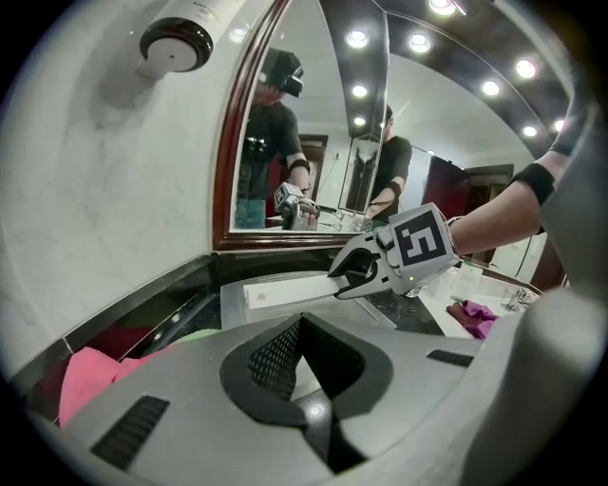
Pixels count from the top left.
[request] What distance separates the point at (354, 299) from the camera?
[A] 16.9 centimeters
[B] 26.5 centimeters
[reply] [B]
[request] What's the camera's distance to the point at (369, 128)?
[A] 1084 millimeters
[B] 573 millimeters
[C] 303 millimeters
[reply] [C]
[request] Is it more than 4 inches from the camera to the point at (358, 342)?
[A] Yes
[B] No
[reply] [B]
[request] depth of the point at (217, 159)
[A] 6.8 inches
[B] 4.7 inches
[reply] [A]
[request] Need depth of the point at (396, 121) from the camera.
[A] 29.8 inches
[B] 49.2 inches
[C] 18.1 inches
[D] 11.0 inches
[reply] [B]
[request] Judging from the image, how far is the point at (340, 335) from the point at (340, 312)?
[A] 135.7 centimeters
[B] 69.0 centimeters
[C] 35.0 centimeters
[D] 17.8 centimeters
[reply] [D]
